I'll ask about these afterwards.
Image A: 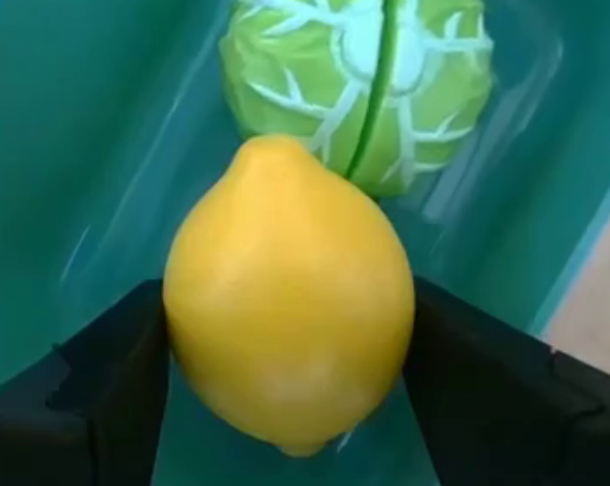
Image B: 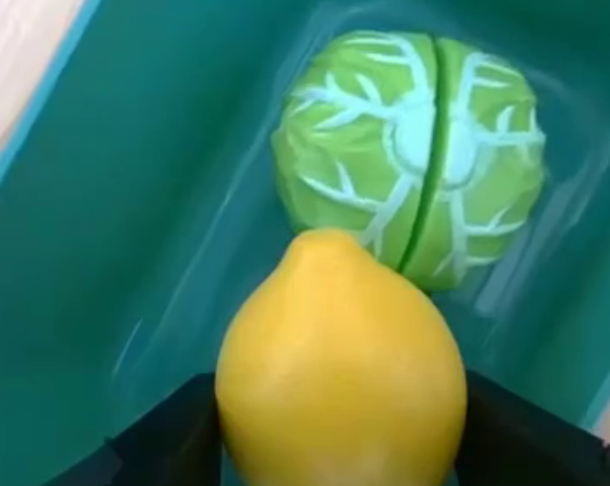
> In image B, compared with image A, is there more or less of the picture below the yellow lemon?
less
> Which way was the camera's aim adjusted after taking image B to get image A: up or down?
down
